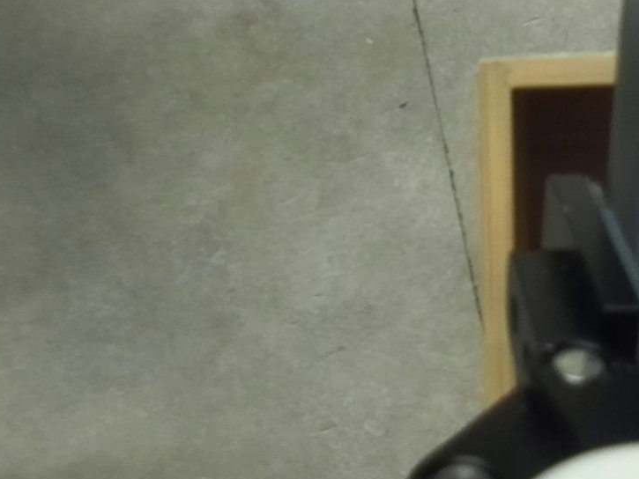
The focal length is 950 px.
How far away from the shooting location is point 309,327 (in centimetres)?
35.6

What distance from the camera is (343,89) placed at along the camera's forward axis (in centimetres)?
33.4

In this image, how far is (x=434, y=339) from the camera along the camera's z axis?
34.3 centimetres

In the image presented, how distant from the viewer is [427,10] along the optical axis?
320 millimetres

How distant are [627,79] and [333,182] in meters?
0.221

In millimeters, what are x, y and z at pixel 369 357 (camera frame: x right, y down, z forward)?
(19, 44, 352)

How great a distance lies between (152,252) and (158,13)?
0.089 metres

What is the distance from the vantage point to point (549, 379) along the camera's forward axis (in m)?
0.110

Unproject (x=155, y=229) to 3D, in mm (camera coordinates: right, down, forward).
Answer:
(-61, -4, 365)

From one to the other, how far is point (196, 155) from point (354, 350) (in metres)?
0.093

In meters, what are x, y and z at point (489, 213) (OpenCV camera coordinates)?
(0.032, -0.005, 0.177)

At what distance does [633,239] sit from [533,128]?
0.244 feet

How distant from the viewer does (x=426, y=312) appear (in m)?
0.342

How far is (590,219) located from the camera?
0.446 feet

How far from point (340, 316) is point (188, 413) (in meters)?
0.075

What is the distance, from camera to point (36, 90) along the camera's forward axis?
367mm

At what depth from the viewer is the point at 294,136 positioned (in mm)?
343

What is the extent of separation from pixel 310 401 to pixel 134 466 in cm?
8.1
